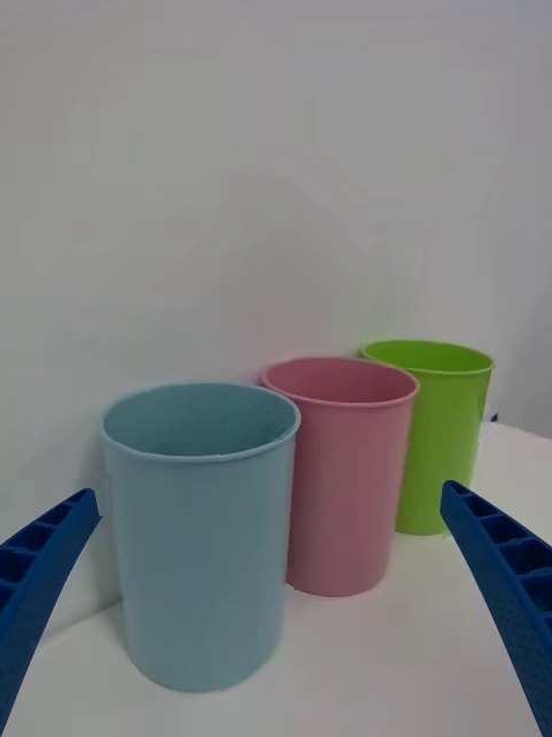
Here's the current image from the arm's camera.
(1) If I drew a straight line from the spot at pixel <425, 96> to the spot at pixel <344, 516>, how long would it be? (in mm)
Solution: approximately 536 mm
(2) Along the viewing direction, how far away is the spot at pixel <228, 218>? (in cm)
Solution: approximately 45 cm
